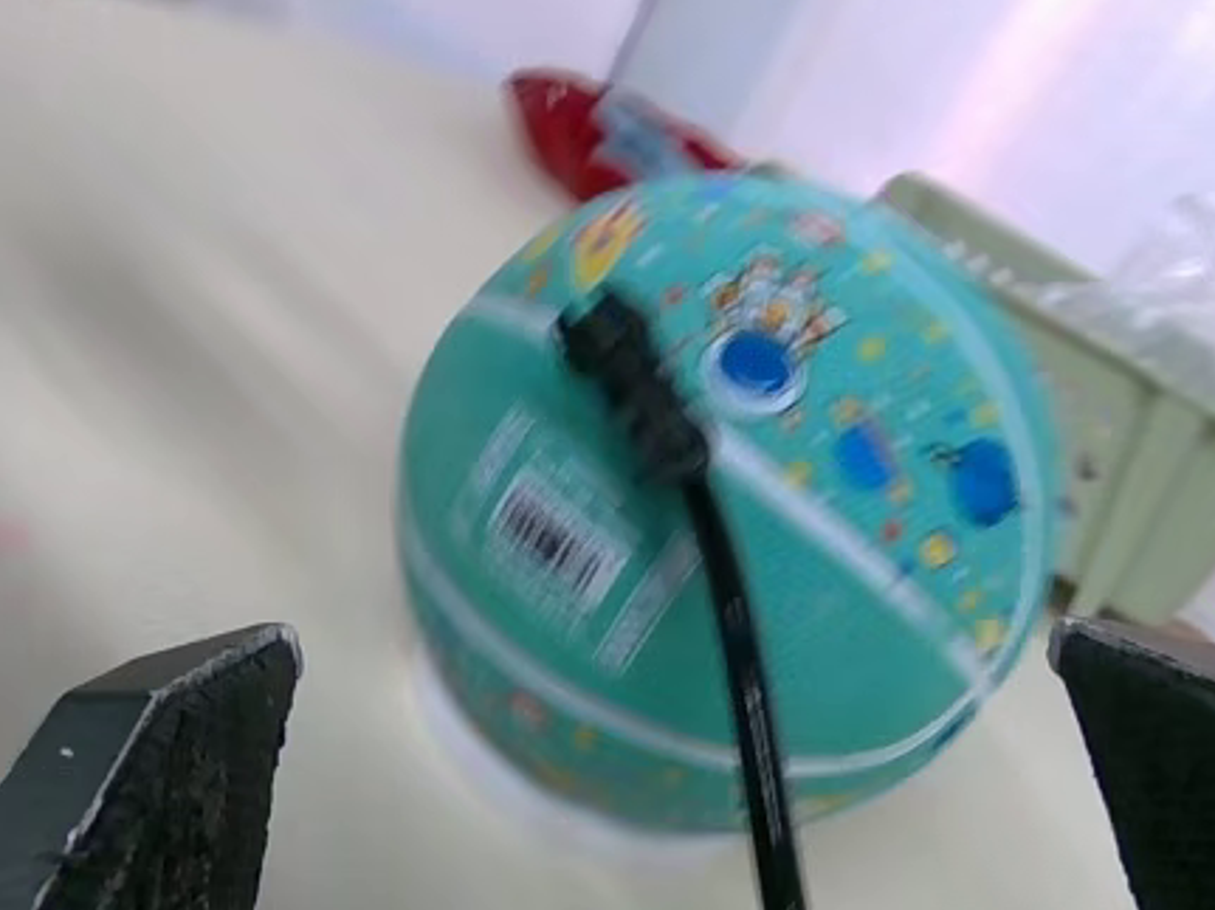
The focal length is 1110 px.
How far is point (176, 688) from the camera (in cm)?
7.5
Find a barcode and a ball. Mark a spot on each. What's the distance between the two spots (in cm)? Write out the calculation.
Barcode: at (534, 519), depth ≈ 24.5 cm
Ball: at (872, 412), depth ≈ 24.0 cm
Gap across the image ≈ 7.7 cm
Depth gap = 24.5 − 24.0 = 0.5 cm
Straight-line distance = √(gap across the image² + depth gap²) = √(7.7² + 0.5²) = 7.7 cm
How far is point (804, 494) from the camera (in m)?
0.234
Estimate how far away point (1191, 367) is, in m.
0.543
